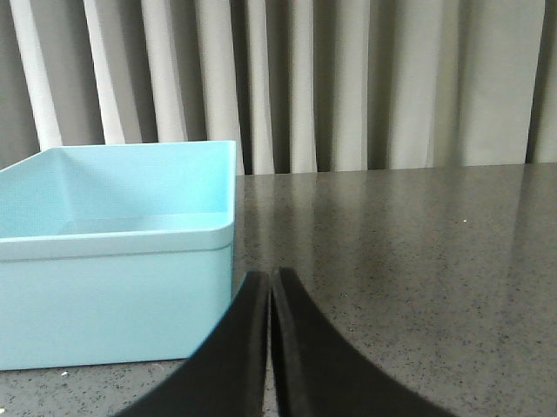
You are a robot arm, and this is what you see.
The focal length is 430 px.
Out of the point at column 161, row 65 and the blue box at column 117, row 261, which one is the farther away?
point at column 161, row 65
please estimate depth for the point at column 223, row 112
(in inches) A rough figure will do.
29
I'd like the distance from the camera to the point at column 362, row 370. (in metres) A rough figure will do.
0.07
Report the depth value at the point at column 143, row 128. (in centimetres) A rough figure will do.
78
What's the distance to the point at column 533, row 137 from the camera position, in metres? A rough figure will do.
0.79
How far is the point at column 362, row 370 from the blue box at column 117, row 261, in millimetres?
231
